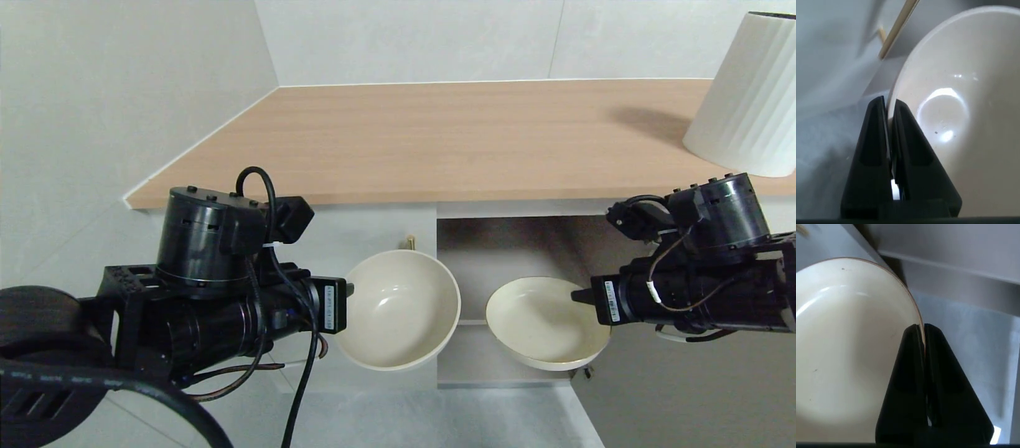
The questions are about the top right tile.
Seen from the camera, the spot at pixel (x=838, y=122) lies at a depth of 78.5 cm.
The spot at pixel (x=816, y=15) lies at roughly 21.7 cm from the camera.
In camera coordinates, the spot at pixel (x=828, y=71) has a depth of 37.3 cm.
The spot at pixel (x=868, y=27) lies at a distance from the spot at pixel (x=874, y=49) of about 8.5 cm.
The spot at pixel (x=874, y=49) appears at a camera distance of 37.0 cm.
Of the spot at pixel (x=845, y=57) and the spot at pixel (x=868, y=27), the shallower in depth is the spot at pixel (x=868, y=27).
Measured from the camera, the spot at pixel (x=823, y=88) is 45.5 cm away.
